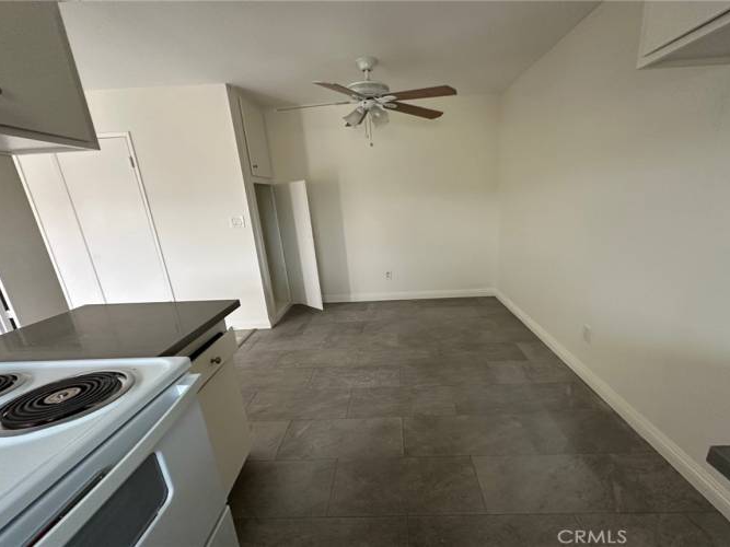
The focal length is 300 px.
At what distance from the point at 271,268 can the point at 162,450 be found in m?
3.69

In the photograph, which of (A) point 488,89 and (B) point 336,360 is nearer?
(B) point 336,360

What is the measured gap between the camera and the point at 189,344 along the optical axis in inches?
49.7

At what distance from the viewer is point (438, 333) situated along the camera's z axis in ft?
10.5

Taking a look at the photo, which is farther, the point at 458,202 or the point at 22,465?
the point at 458,202

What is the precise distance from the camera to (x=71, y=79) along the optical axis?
54.1 inches

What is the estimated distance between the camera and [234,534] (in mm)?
1137

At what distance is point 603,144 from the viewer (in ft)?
6.25

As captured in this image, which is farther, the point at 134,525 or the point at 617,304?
the point at 617,304

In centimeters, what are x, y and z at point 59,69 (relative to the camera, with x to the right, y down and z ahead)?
(-125, -85, 131)

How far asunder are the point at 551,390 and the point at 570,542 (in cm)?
110

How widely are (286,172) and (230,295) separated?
1.76m

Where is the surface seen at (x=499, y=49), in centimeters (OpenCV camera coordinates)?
(117, -191, 247)

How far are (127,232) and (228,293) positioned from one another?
4.09 ft

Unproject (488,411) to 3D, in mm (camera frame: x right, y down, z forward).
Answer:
(869, 958, 2003)

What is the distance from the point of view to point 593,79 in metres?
1.96

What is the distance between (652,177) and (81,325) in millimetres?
2963

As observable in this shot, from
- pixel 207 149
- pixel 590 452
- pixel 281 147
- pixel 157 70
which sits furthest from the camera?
pixel 281 147

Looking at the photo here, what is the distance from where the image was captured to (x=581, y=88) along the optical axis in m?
2.09

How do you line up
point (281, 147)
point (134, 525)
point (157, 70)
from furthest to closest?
point (281, 147) → point (157, 70) → point (134, 525)

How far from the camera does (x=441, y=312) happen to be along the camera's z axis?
3.76 meters

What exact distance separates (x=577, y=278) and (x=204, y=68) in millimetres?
3625

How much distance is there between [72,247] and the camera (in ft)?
11.8
